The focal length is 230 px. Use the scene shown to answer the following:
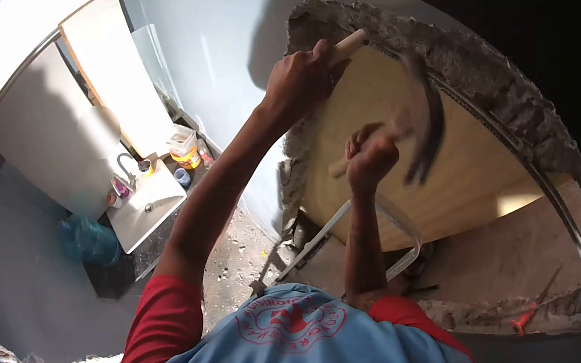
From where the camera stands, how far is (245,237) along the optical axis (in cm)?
200.5

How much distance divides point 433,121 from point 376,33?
0.20 metres

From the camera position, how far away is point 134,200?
1200mm

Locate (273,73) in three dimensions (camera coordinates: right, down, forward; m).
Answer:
(-0.024, -0.148, 0.285)

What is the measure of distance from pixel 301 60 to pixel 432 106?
166mm

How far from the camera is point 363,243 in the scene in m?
0.37

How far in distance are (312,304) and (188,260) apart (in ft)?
0.85

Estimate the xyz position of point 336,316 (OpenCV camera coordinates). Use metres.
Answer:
(0.070, 0.206, 0.296)

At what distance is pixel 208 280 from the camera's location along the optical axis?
69.03 inches

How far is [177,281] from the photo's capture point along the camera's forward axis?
0.23 meters

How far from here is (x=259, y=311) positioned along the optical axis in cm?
32.9

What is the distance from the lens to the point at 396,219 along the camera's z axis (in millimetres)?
534

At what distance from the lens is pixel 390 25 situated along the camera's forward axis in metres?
0.23

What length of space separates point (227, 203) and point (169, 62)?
95.4 cm

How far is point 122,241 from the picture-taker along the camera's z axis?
1016 mm

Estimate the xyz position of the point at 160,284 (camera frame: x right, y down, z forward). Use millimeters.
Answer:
(-161, 126, 224)

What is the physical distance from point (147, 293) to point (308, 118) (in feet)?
1.76
